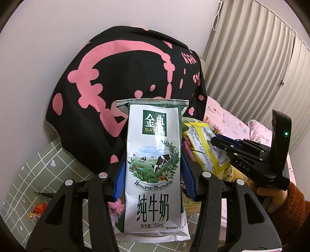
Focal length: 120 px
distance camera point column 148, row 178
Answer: 3.8 inches.
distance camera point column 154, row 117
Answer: 4.9 inches.
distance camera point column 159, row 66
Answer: 11.9 inches.
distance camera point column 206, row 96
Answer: 36.0 inches.
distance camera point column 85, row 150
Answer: 7.8 inches.
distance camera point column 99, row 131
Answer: 9.0 inches.
